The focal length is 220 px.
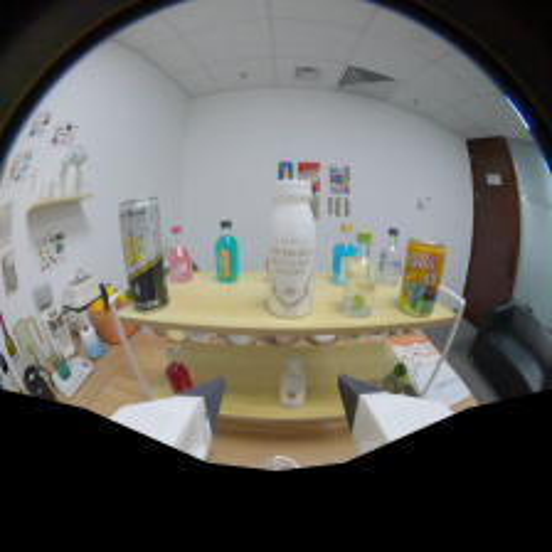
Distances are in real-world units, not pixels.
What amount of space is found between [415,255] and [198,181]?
6.932ft

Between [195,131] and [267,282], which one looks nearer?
[267,282]

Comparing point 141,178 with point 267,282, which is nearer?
point 267,282

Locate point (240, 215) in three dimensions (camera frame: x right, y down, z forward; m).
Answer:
(-0.341, -0.590, 1.974)

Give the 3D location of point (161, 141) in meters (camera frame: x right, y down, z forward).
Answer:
(-0.952, -1.129, 1.322)

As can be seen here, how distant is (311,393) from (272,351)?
14.3 centimetres

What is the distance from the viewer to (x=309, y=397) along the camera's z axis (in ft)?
1.038

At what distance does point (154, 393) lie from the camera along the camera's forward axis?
0.298 meters

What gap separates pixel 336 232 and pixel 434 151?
5.536 feet

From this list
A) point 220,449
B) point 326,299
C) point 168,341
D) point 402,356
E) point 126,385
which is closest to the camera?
point 326,299

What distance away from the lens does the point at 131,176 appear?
1071 millimetres

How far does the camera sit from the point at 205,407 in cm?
9.2

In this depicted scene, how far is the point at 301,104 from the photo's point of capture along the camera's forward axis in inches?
62.87

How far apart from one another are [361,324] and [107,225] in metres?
1.321

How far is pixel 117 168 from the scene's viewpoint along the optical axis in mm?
898

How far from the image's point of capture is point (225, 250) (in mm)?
332

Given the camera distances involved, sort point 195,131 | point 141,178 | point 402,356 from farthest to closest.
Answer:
point 195,131 > point 141,178 > point 402,356

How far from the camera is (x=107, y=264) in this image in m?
0.953

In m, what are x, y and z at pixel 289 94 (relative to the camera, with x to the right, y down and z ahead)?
(0.135, -1.840, 1.560)

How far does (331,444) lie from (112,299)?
487 mm

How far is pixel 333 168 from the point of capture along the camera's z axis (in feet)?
5.902

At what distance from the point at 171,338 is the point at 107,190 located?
94.4 cm

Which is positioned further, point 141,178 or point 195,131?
point 195,131
